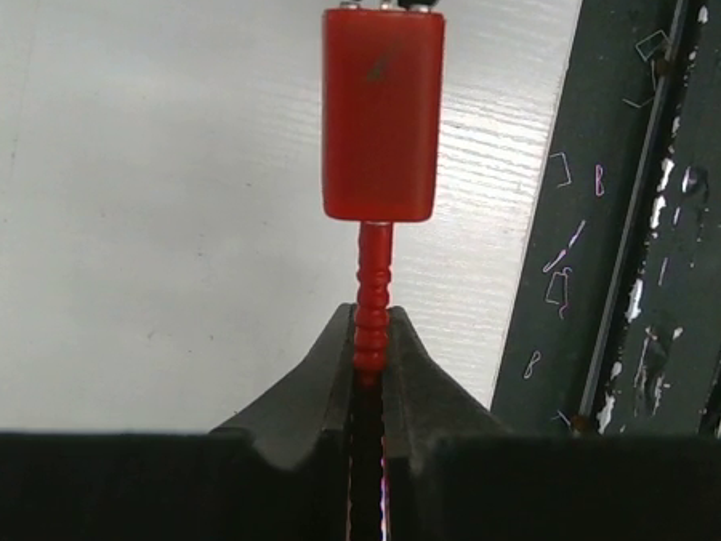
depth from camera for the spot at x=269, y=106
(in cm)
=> 22.4 cm
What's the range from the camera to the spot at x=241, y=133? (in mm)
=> 226 mm
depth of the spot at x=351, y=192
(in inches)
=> 3.6 in
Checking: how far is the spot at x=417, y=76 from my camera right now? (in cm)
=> 8.7 cm
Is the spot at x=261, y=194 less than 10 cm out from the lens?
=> No
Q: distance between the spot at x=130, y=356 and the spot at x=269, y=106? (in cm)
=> 10.7 cm
